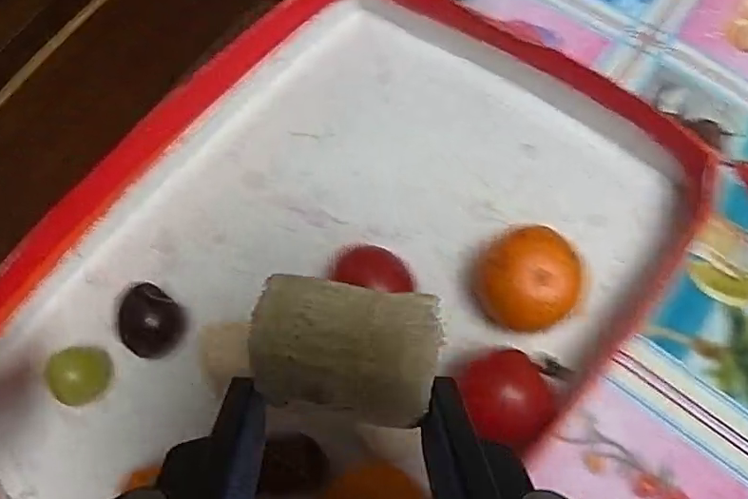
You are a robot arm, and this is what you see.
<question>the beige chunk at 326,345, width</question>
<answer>0.026 meters</answer>
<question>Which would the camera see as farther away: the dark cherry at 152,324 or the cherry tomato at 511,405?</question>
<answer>The dark cherry</answer>
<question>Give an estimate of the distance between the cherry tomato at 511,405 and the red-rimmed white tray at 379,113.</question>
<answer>0.143 meters</answer>
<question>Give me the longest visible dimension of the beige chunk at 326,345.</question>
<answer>0.038 meters</answer>
